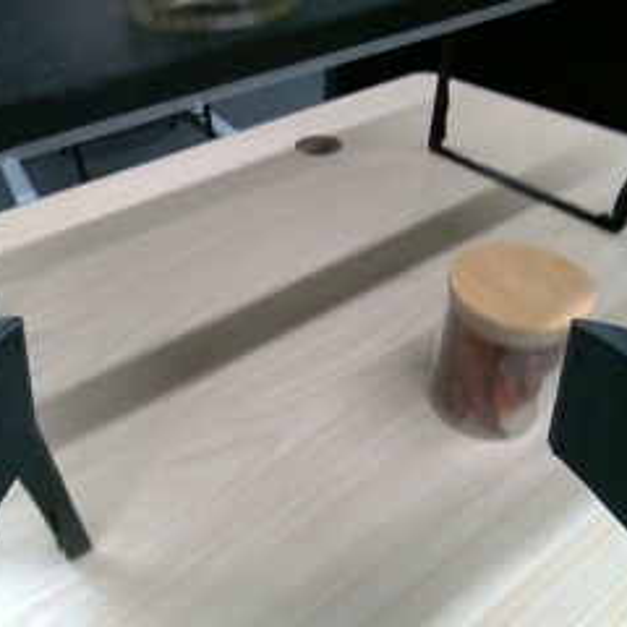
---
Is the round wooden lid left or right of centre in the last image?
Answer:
Right.
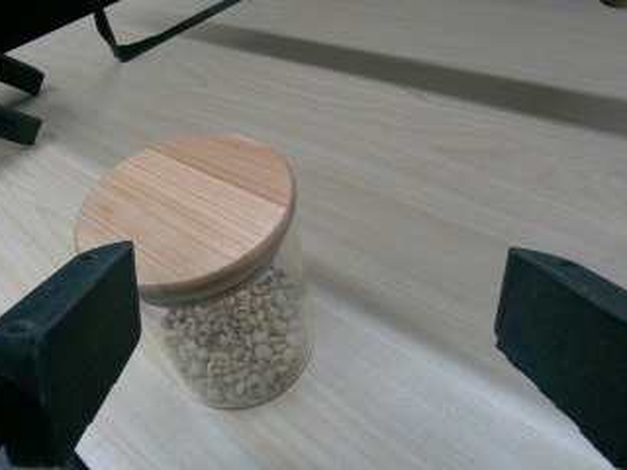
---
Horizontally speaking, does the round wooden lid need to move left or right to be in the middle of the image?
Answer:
Right.
